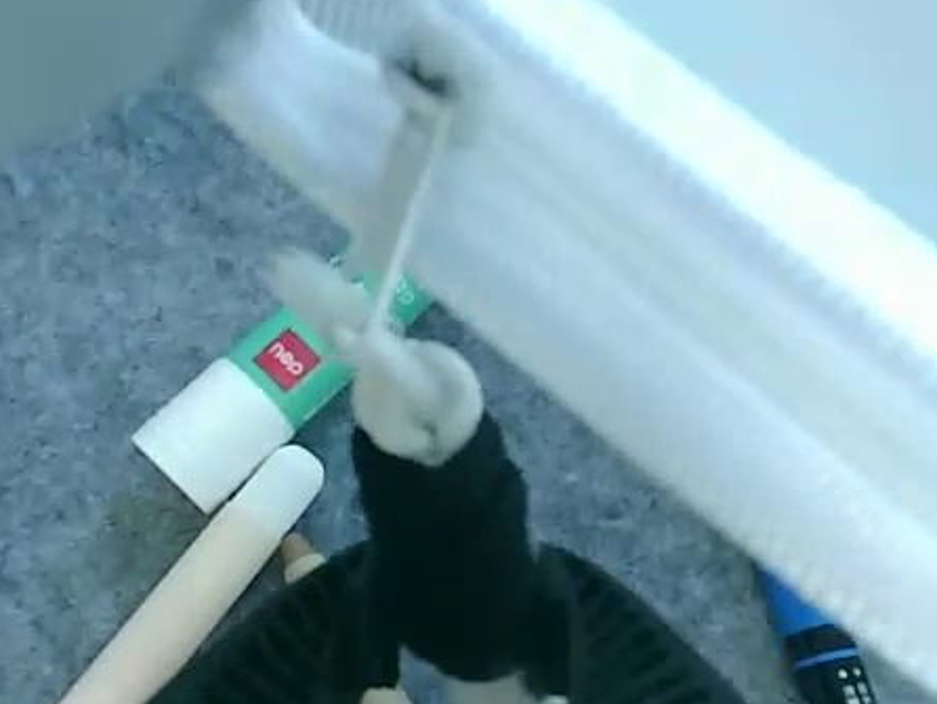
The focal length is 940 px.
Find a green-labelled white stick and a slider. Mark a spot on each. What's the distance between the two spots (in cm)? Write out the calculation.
Green-labelled white stick: pixel (259, 400), depth: about 16.3 cm
Slider: pixel (419, 74), depth: about 7.8 cm
Difference across the image: about 4.4 cm
Depth difference = 16.3 - 7.8 = 8.5 cm
Distance = sqrt(difference across the image^2 + depth difference^2) = sqrt(4.4^2 + 8.5^2) = 9.6 cm
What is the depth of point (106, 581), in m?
0.17
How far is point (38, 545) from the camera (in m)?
0.17
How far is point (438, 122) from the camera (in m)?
0.08
